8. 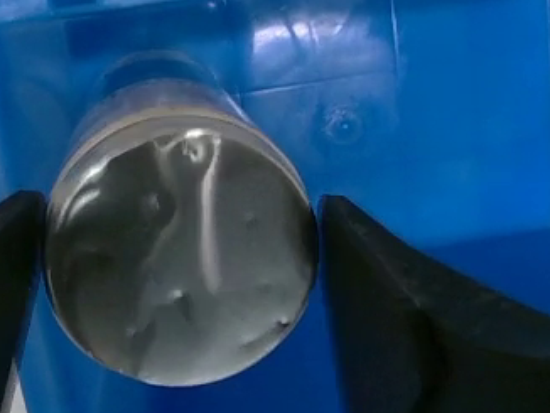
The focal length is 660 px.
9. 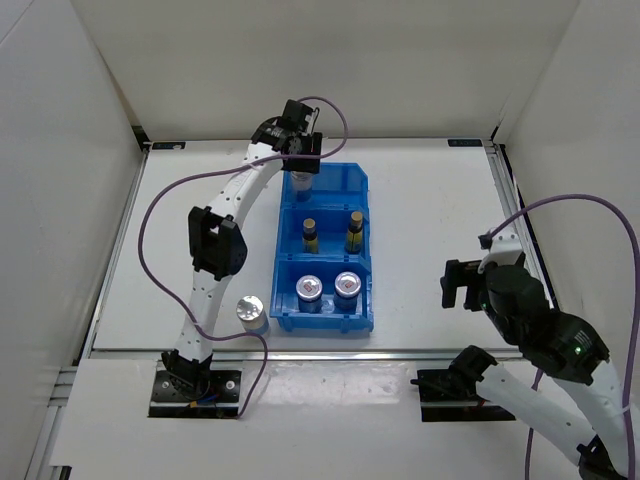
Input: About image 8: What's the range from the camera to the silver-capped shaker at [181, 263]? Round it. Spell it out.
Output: twelve centimetres
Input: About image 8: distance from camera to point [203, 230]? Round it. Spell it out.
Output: twelve centimetres
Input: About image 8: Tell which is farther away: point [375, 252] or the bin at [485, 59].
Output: the bin at [485, 59]
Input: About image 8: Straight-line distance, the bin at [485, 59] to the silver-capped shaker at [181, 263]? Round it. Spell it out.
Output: twenty-one centimetres
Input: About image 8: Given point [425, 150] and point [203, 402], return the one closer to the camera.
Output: point [203, 402]
